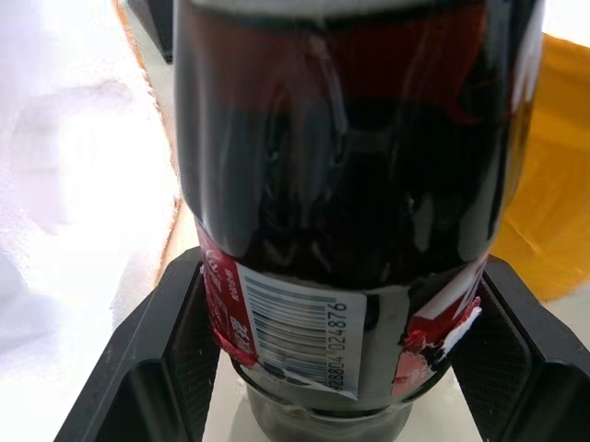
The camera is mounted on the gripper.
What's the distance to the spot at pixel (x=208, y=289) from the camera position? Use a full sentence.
As far as I can tell, the spot at pixel (x=208, y=289) is 6.4 cm from the camera.
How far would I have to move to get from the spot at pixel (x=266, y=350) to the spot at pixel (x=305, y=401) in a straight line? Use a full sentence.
The Euclidean distance from the spot at pixel (x=266, y=350) to the spot at pixel (x=305, y=401) measures 1.4 cm.
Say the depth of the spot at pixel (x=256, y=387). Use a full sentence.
The spot at pixel (x=256, y=387) has a depth from the camera of 7.0 cm.
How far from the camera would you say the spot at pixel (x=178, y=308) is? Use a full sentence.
In camera coordinates, the spot at pixel (x=178, y=308) has a depth of 6.5 cm.
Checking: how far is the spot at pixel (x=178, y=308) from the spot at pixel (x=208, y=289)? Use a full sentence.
In the real scene, the spot at pixel (x=178, y=308) and the spot at pixel (x=208, y=289) are separated by 0.7 cm, point to point.
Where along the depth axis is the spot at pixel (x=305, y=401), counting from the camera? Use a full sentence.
The distance between the lens and the spot at pixel (x=305, y=401) is 6.6 cm.
